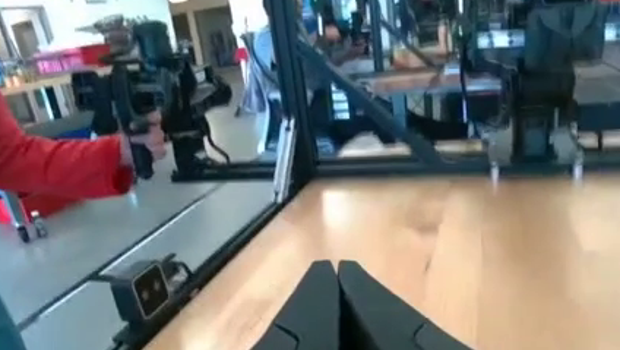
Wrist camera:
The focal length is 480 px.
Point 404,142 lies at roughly 0.776 meters from the camera.
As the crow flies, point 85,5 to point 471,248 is 4.640 meters.
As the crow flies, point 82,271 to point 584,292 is 2.691 meters.
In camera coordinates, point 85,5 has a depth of 4.270 meters.
